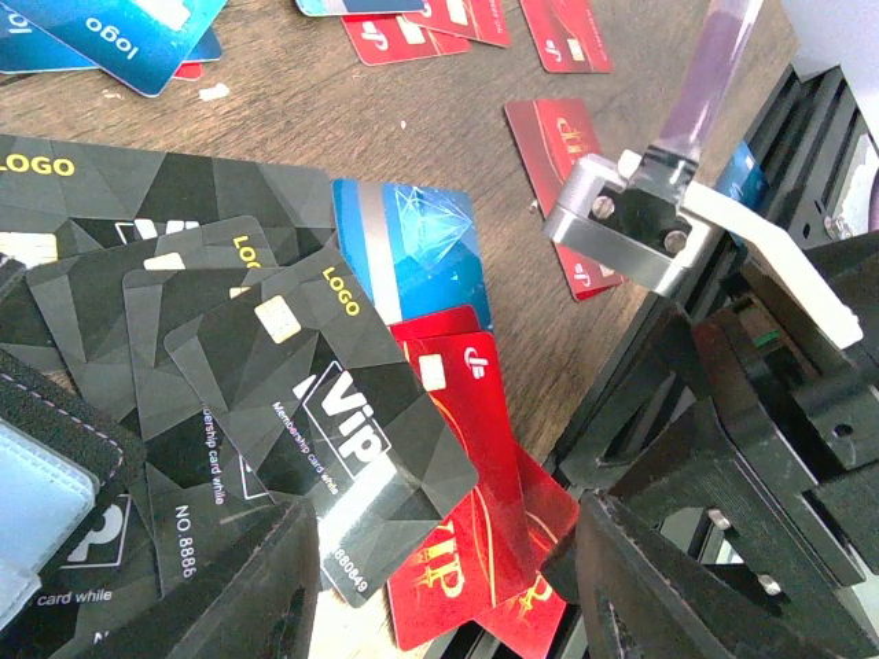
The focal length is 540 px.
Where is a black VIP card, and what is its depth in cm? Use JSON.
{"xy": [297, 367], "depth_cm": 14.5}
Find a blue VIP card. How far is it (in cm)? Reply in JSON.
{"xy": [139, 40], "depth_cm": 13.6}
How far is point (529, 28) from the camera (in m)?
0.235
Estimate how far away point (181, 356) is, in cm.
12.9
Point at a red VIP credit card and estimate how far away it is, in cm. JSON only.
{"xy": [554, 131], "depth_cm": 23.0}
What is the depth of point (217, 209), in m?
0.141
